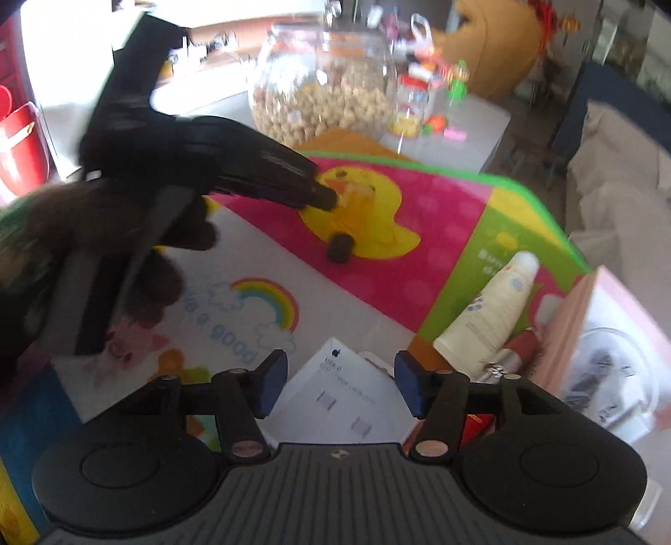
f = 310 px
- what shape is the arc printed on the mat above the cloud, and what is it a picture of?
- It's a curved arch, a picture of a rainbow.
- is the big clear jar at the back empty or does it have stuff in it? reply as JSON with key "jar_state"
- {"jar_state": "has contents"}
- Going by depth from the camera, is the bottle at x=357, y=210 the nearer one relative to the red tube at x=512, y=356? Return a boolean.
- false
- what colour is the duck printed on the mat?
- The duck is yellow.
